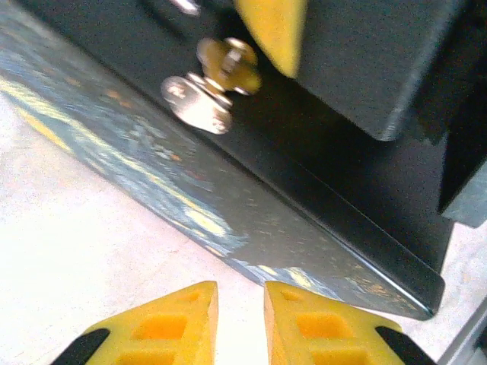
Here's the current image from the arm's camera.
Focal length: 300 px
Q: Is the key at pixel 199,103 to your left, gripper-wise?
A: yes
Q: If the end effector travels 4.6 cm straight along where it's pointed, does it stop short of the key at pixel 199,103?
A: no
